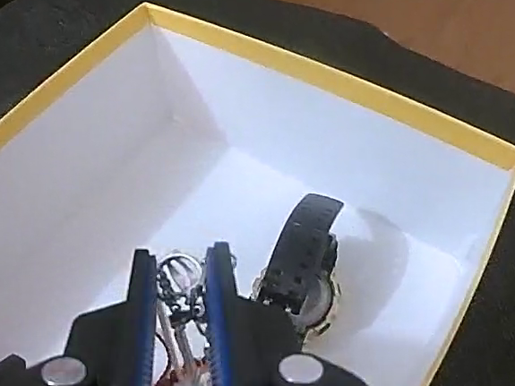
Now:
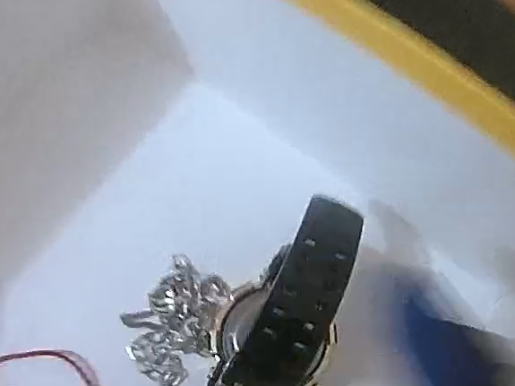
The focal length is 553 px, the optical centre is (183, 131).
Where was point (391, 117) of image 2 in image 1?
[351, 134]
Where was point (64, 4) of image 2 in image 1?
[138, 101]
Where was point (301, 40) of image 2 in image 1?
[289, 97]
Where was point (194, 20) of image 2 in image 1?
[225, 102]
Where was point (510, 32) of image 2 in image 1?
[461, 89]
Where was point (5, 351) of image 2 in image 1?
hidden
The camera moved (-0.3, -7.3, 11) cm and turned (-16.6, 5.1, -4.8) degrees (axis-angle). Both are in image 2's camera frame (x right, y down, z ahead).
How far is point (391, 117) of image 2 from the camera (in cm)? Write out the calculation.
Match in image 1: (351, 134)
Lens distortion: too large to triangulate
Depth by eye ~ 18.6 cm
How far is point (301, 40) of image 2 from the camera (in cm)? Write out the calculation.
Match in image 1: (289, 97)
Lens distortion: small
Corrected for the turn = (289, 97) rotated by (16.6, -5.1, 4.8) degrees = (253, -62)
Parallax in y = -62 - 40 = -102 px
Pixels from centre = -62 - 131 = -193 px
Depth = (focal length * move down - pixels from centre * move ahead) / parallax = (553 * (-7.3) - (-193) * 11) / (-102) = (-4036.9 - (-2123)) / (-102) = -1913.9 / (-102) = 18.8 cm
